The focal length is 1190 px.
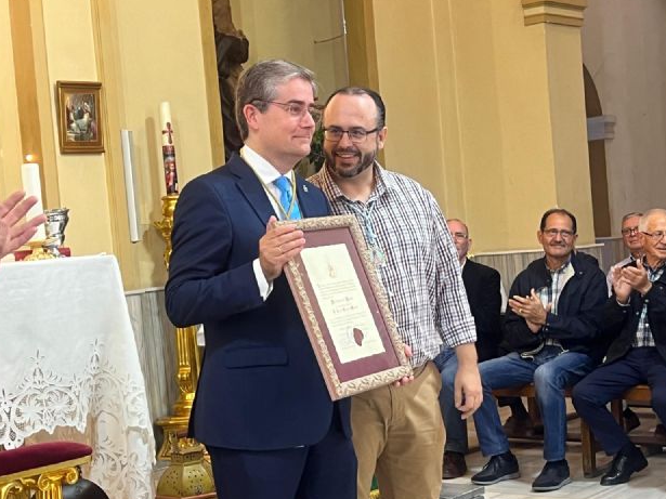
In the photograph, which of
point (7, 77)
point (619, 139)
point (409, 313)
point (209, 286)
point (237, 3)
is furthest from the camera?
point (619, 139)

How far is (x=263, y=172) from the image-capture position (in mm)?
2733

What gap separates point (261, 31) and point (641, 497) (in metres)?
4.23

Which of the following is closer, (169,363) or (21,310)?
(21,310)

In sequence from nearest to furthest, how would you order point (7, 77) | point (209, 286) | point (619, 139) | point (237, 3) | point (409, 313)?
point (209, 286) → point (409, 313) → point (7, 77) → point (237, 3) → point (619, 139)

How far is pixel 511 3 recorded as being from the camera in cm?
830

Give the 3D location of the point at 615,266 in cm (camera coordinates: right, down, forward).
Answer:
(143, 9, 602)

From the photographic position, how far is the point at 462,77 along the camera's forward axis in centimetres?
850

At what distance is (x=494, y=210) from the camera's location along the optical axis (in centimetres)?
844

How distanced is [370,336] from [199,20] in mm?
3788

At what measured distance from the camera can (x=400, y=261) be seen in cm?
317

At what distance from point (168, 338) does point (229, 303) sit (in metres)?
3.37

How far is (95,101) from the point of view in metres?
5.68

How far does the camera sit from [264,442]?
259 cm

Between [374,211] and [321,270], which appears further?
[374,211]

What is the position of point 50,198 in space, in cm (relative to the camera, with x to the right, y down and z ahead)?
(-130, -23, 548)

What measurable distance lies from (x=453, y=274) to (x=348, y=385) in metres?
0.82

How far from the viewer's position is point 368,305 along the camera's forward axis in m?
2.79

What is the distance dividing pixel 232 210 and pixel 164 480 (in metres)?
2.76

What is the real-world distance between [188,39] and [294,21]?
228cm

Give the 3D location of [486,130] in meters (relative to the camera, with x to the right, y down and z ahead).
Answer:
(1.09, -0.85, 8.45)

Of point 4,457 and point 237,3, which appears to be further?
point 237,3

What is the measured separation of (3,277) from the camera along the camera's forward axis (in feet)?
11.1
